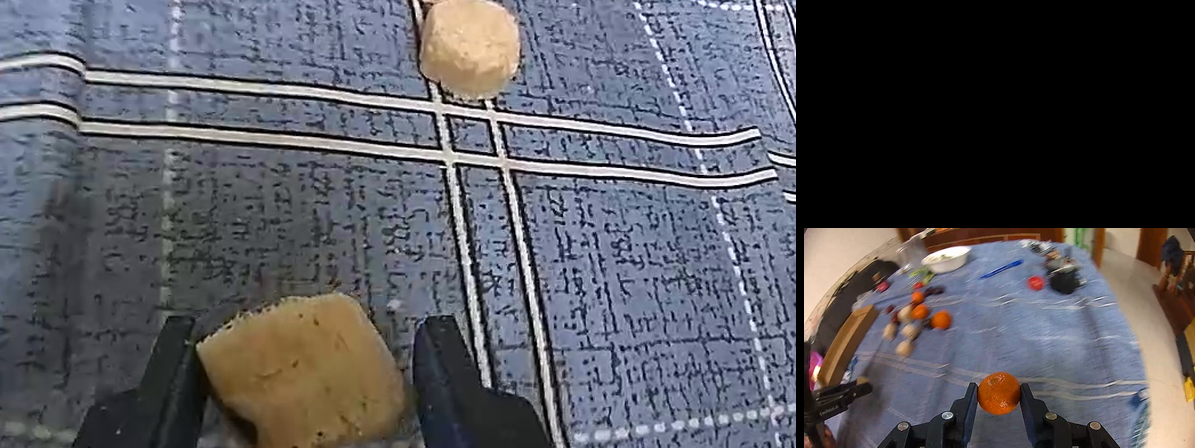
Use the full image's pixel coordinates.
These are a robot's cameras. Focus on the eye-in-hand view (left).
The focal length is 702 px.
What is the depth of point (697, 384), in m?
0.154
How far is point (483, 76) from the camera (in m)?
0.178
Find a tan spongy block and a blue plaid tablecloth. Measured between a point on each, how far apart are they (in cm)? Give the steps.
Tan spongy block: at (304, 383), depth: about 10.6 cm
Blue plaid tablecloth: at (601, 252), depth: about 17.1 cm
Offset across the image: about 7.7 cm
Depth offset = 17.1 - 10.6 = 6.5 cm
Distance = sqrt(offset across the image^2 + depth offset^2) = sqrt(7.7^2 + 6.5^2) = 10.1 cm
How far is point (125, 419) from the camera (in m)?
0.088
